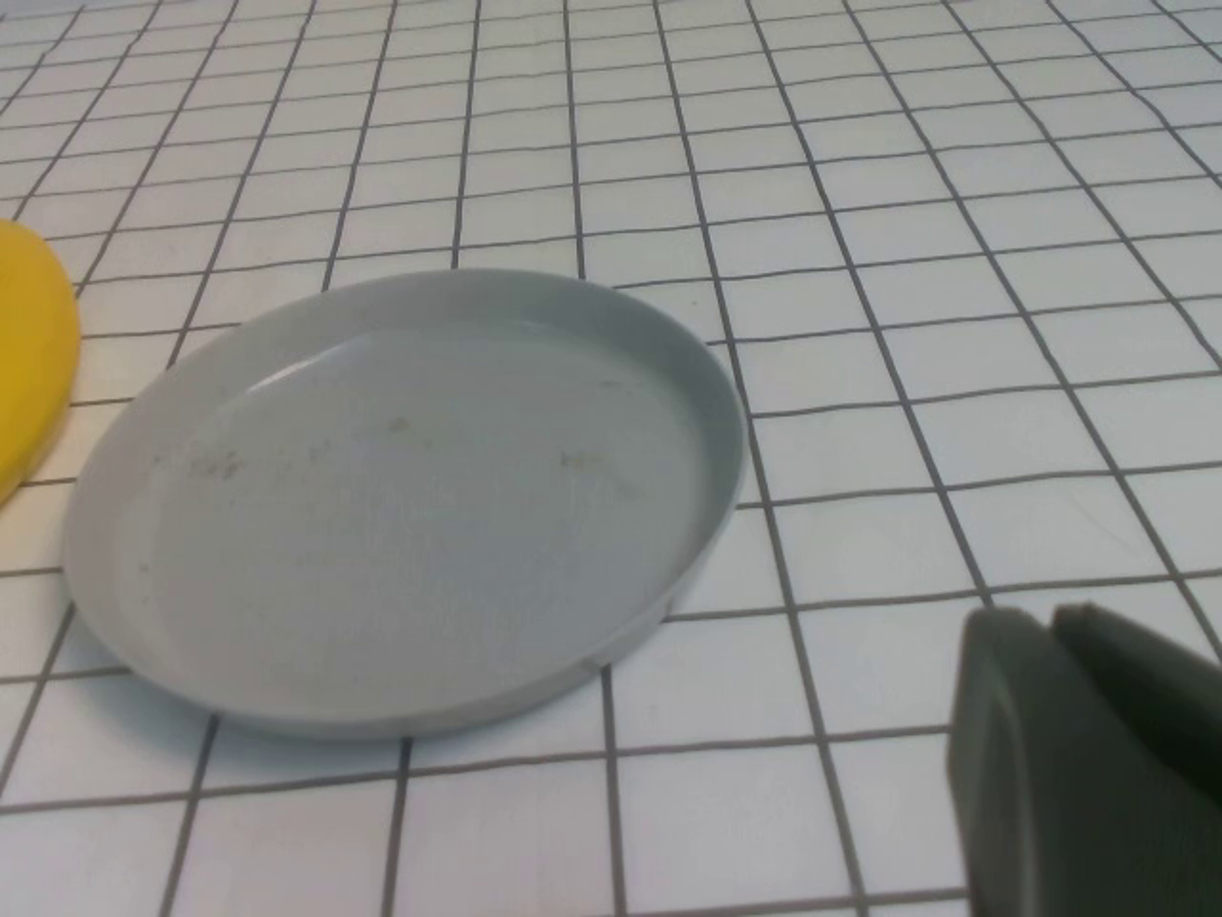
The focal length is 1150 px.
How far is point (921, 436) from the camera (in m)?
0.337
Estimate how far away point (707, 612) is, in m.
0.295
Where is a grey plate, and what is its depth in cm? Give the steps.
Location: (403, 497)
Edges: (64, 563), (746, 450)
Apparent size = √((746 − 64)² + (563 − 450)²) = 691 px
Real size ≈ 18.4 cm
Depth = focal length × real size / apparent size = 1150 × 18.4 / 691 = 30.6 cm
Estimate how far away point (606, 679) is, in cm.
28.2
